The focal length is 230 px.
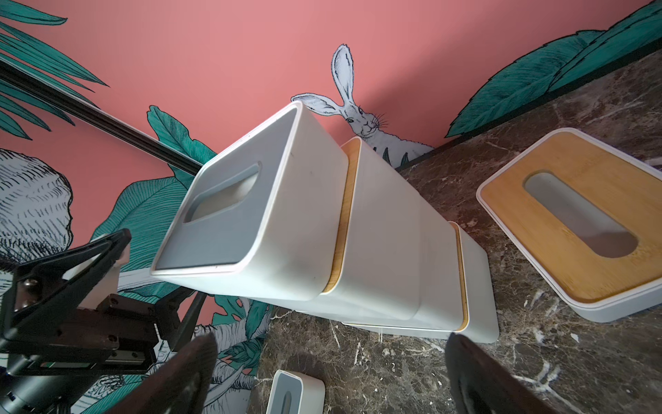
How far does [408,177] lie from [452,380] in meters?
0.48

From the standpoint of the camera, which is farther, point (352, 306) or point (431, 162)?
point (431, 162)

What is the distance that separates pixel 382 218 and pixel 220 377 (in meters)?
0.79

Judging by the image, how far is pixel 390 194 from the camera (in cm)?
20.5

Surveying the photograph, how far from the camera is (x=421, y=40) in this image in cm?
36.4

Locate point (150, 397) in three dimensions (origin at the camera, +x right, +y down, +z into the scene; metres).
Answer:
(-0.048, 0.046, 0.062)

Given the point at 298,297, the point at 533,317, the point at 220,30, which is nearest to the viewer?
the point at 298,297

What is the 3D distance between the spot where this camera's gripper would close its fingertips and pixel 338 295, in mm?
59

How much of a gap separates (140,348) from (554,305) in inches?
17.94

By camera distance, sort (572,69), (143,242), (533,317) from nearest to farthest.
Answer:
1. (533,317)
2. (572,69)
3. (143,242)

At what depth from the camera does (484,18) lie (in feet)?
1.07

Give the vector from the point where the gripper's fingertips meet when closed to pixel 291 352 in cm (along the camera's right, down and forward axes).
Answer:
(-9.7, 29.6, 52.5)

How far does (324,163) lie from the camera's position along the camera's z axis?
0.17 m

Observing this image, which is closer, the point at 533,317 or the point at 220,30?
the point at 533,317

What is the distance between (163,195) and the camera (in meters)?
0.72

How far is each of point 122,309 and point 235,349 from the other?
62.5 cm

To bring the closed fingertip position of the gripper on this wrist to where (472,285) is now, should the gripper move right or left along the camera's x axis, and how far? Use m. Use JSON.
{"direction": "right", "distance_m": 0.175}

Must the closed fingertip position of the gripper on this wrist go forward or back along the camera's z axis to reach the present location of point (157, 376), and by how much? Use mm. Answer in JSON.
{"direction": "back", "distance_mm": 26}

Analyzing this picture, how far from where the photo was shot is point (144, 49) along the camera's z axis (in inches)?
18.92

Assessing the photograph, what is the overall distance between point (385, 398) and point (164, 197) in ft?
2.51

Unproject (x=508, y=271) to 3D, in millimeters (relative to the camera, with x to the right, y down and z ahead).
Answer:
(251, 76, 320)

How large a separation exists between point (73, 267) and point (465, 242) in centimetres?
38.7

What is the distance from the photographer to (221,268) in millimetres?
142

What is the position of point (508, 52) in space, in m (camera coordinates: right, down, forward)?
(0.275, -0.227, 0.352)

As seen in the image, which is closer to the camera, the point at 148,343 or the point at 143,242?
the point at 148,343

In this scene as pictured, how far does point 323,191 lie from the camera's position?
16.8cm

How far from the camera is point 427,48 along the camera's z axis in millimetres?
370
